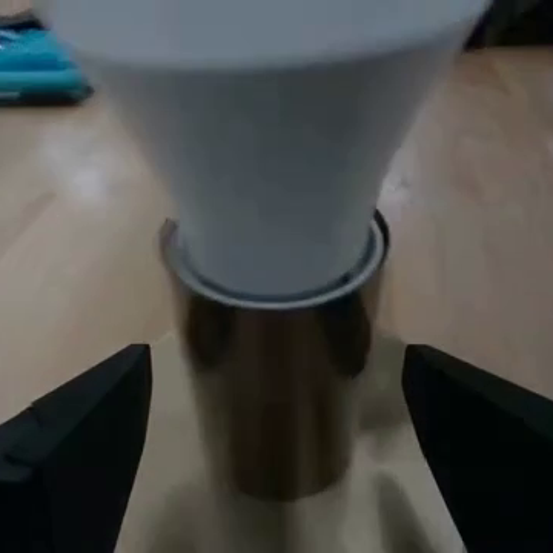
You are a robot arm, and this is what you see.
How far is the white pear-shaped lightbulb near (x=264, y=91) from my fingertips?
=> 6.7 cm
